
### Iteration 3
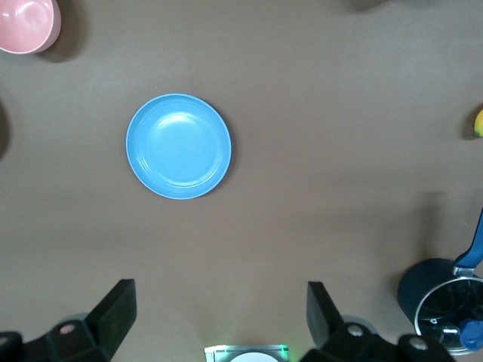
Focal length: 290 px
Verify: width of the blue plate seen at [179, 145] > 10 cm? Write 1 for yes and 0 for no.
1

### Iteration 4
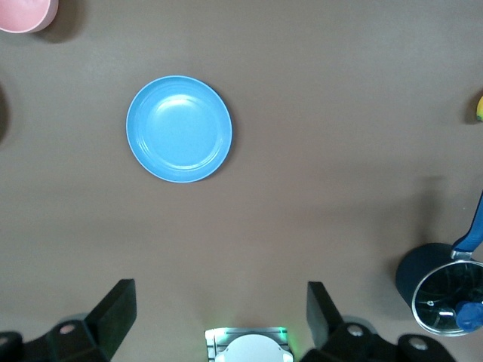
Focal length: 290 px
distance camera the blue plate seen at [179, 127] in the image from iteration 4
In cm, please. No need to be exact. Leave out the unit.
56
